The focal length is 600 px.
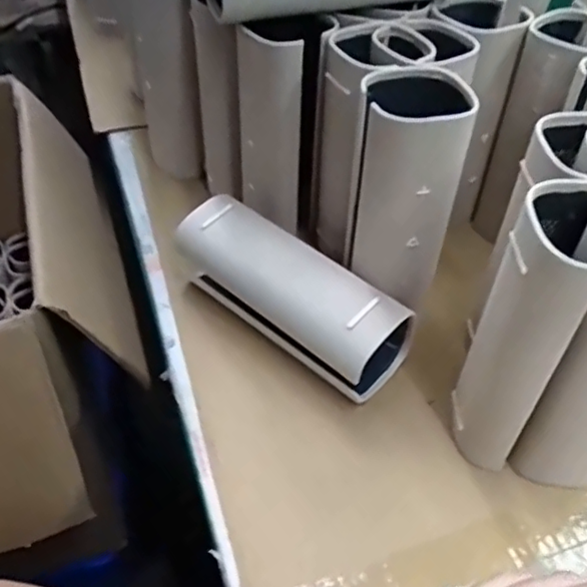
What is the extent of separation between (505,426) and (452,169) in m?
0.160

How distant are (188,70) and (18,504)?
1.309 feet

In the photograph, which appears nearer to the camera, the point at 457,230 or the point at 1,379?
the point at 1,379

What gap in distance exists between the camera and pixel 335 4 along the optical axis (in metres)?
0.433

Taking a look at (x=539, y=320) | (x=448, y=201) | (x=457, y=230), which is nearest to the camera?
(x=539, y=320)

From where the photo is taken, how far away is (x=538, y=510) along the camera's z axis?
37.5 cm

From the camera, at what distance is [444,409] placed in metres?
0.428

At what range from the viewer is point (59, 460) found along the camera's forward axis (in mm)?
497

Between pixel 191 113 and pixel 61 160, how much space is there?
14.2 centimetres

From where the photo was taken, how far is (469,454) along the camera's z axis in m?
0.393

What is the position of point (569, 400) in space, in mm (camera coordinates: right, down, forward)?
(148, 57, 325)

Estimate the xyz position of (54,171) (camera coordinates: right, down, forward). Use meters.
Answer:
(-0.233, -0.119, 0.590)

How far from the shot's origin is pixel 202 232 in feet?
1.499

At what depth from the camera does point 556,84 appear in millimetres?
427

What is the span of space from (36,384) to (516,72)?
17.18 inches

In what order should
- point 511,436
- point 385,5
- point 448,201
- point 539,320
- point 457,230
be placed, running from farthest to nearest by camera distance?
point 457,230
point 385,5
point 448,201
point 511,436
point 539,320

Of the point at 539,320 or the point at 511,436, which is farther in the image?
the point at 511,436

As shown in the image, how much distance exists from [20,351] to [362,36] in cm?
33.8

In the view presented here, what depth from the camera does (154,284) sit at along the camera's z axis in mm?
503

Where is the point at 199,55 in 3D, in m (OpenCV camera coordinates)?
(-0.079, -0.201, 0.512)

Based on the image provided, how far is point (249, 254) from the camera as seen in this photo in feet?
1.472

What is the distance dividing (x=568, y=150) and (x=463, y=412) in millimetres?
174
